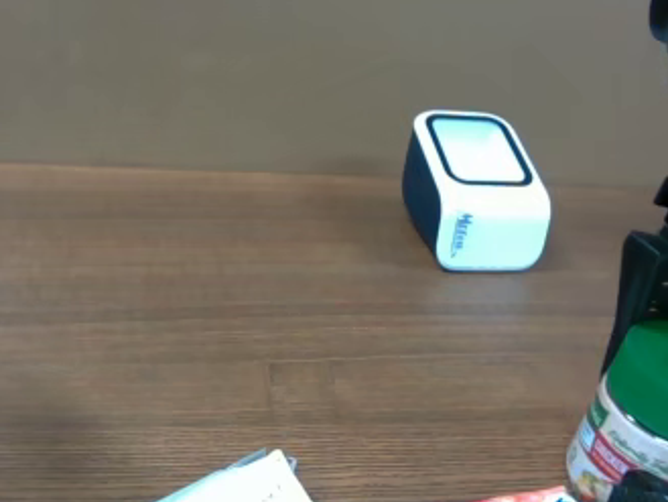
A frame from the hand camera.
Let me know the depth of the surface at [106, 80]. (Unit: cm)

about 55.8 cm

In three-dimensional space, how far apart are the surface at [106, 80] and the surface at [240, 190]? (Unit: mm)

about 149 mm

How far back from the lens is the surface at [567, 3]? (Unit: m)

about 0.606 m

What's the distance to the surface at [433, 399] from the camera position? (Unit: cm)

about 38.3 cm

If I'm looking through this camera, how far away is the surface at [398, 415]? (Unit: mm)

about 366 mm

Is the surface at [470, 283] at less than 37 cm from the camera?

no

